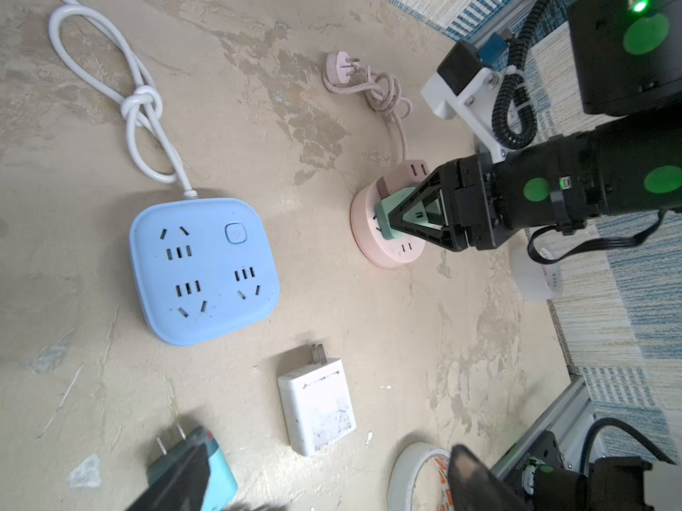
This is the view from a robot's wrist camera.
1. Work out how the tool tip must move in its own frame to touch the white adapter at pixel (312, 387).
left 1.2 centimeters, then down 11.0 centimeters, then forward 11.0 centimeters
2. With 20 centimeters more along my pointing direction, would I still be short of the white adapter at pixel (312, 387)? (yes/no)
no
